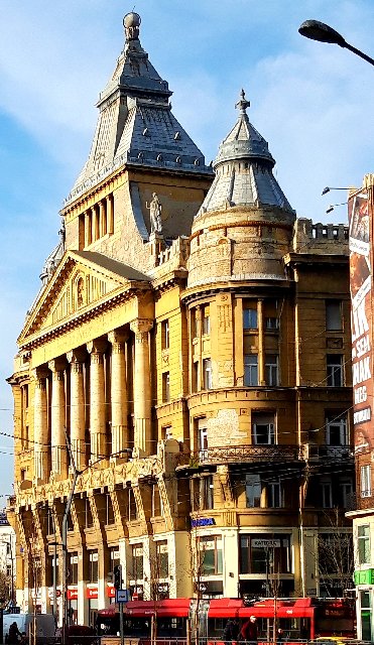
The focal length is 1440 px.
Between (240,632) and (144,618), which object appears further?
(144,618)

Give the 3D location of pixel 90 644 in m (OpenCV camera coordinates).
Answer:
(-4.99, 16.59, 74.12)

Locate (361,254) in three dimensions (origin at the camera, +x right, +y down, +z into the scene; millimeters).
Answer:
(8559, -3340, 70625)

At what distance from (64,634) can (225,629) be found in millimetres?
9288

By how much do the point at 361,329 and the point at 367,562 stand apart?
454 inches

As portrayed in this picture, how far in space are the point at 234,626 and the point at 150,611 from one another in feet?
39.2

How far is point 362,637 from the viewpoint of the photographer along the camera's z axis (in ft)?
213

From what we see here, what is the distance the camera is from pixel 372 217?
6931 centimetres

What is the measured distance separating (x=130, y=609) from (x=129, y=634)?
6.17ft

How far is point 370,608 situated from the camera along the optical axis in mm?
65312

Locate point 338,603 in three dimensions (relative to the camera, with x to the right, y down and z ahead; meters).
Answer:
(7.22, 13.41, 68.75)

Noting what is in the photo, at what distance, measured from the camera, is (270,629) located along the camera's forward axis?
67.5m

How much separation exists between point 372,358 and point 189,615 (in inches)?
638

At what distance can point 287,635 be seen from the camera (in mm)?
66625

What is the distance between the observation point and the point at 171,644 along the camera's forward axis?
68500 mm

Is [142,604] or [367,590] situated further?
[142,604]

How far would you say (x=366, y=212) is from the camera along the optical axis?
6994cm

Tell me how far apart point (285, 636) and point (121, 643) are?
35.3ft

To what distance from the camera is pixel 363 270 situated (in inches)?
2771

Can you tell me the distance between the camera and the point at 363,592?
6656 cm
